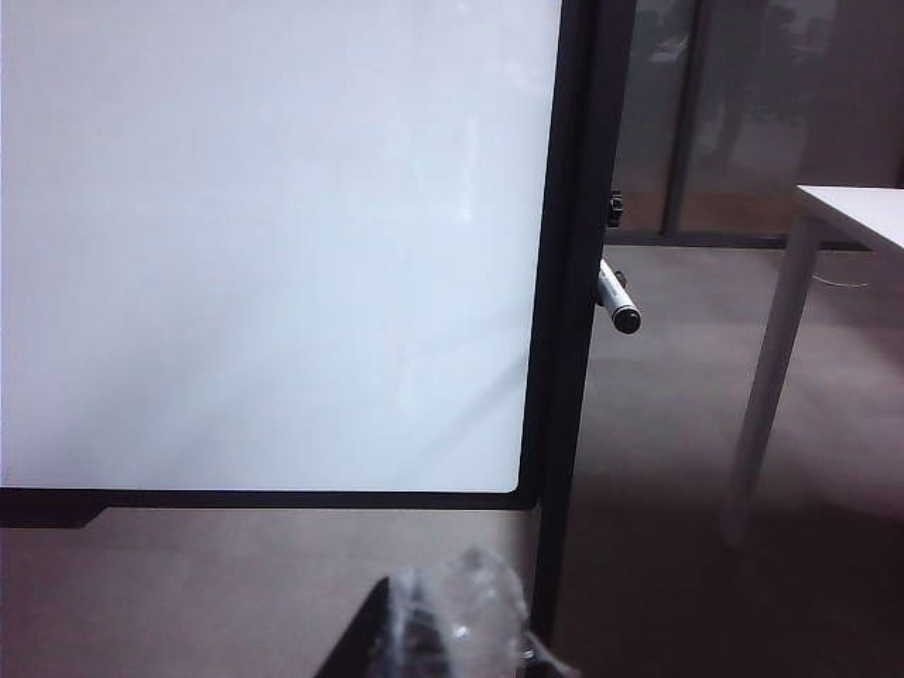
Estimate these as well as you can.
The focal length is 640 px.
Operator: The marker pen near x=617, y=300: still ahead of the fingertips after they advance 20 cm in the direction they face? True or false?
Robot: True.
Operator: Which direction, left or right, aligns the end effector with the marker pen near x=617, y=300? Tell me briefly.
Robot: Hmm, right.
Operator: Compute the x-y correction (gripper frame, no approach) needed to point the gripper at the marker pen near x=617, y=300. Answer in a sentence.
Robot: You'd move 10.2 cm to the right and 10.9 cm down.
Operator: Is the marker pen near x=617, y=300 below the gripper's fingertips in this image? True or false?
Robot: False.
